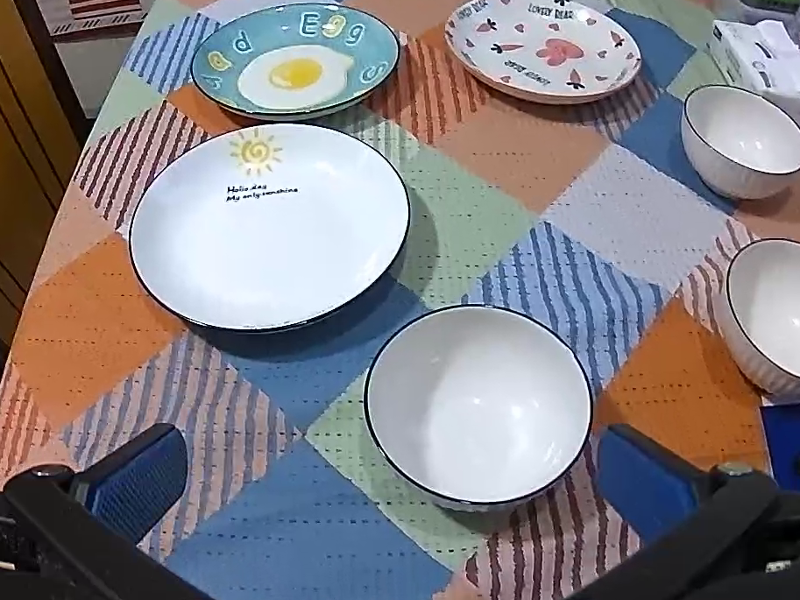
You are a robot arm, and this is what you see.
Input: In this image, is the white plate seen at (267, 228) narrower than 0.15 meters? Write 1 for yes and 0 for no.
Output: 0
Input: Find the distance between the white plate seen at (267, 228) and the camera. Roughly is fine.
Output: 19 inches
